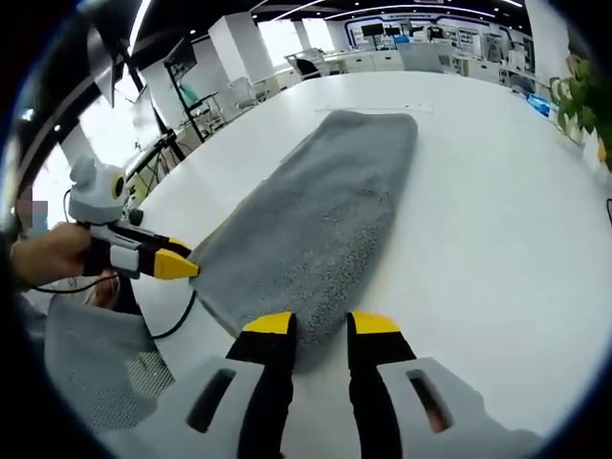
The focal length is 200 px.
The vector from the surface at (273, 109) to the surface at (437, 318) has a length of 29.1 in.
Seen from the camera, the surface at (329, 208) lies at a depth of 7.3 in.
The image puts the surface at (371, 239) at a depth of 6.1 in.
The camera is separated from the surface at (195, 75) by 113.6 in.
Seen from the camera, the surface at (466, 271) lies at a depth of 5.2 in.
